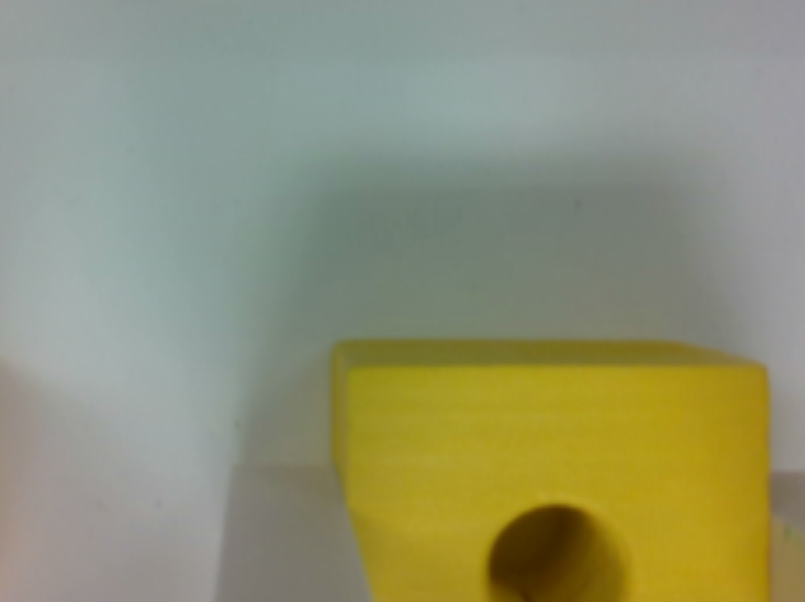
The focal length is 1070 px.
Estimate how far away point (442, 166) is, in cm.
15.7
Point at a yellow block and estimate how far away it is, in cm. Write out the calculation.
Pixel: (540, 484)
Edge pixels: (344, 486), (764, 486)
Apparent size = 764 - 344 = 420 px
Physical size: about 4.9 cm
Distance from the camera = focal length * physical size / apparent size = 1070 * 4.9 / 420 = 12.5 cm
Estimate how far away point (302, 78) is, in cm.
15.7
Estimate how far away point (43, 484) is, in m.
0.156
